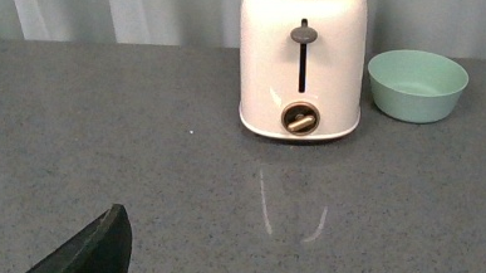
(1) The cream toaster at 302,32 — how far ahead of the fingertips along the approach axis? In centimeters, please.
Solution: 35.5 centimeters
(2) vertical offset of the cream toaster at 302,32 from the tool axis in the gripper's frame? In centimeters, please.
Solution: 8.8 centimeters down
